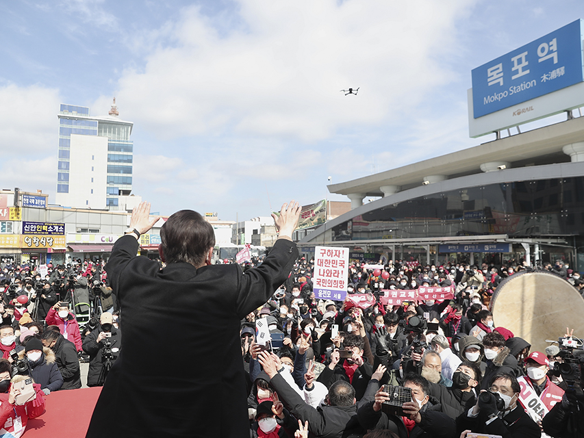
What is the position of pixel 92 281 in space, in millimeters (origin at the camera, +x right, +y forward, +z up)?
(-7416, 15569, -2326)

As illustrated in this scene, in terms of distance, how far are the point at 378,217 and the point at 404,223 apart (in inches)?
140

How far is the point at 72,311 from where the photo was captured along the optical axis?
1266 centimetres

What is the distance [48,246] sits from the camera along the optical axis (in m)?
36.8

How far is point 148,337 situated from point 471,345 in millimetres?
4724

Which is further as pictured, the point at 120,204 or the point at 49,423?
the point at 120,204

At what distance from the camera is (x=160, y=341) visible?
155 cm

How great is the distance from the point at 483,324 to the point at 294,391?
5091mm

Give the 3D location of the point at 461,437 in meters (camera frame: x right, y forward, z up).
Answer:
(1.22, 3.05, -1.57)

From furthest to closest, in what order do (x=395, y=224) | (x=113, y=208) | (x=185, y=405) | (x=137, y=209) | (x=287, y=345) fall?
1. (x=113, y=208)
2. (x=395, y=224)
3. (x=287, y=345)
4. (x=137, y=209)
5. (x=185, y=405)

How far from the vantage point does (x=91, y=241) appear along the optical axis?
4039 cm

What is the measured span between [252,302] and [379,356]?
4170 mm

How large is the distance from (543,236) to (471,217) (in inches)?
178

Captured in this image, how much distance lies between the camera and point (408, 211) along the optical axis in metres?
32.3

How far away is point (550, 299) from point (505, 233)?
18.3m

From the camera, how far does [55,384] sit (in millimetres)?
4881

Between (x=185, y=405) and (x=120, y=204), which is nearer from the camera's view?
(x=185, y=405)

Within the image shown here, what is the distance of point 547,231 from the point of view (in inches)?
903

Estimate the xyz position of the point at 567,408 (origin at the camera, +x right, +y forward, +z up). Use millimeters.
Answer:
(2085, 3219, -1440)

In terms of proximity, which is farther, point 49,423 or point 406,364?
point 406,364

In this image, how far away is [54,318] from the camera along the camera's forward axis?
8.11 metres

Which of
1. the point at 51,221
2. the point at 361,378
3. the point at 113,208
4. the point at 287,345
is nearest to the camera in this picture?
the point at 361,378

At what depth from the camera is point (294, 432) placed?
11.7 ft
